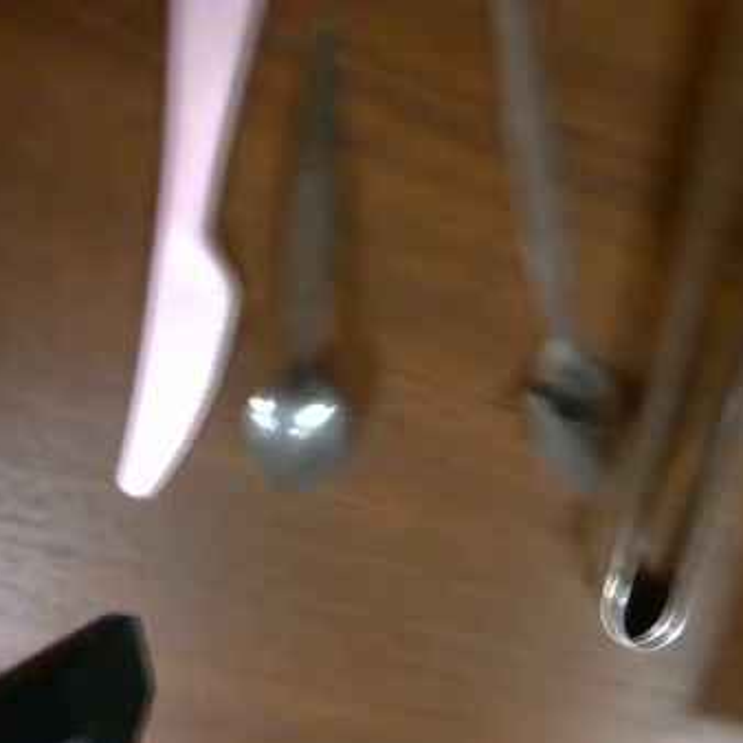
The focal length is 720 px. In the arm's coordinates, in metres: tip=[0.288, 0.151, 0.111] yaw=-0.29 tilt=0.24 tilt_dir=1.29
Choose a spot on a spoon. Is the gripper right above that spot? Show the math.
Spoon: pixel (295, 414)
Where the gripper would land: (475, 427)
Offset right in the image ≈ -0.052 m
Offset up in the image ≈ 0.003 m
Image right, in the arm's axes = (cos(yaw), sin(yaw)) = (cos(-0.29), sin(-0.29)) = (0.958, -0.286)
Image up, in the arm's axes = (-sin(yaw), cos(yaw)) = (0.286, 0.958)
Move = offset right * image right + offset up * image up = -0.052 * (0.958, -0.286) + 0.003 * (0.286, 0.958) = (-0.049, 0.018) m
Goal = tip + move = (0.288, 0.151) + (-0.049, 0.018) = (0.239, 0.169) m
Length of the move = sqrt((-0.049)^2 + 0.018^2) = 0.052 m
Lined up (within 0.02 m)? 0.052 >= 0.02, so no
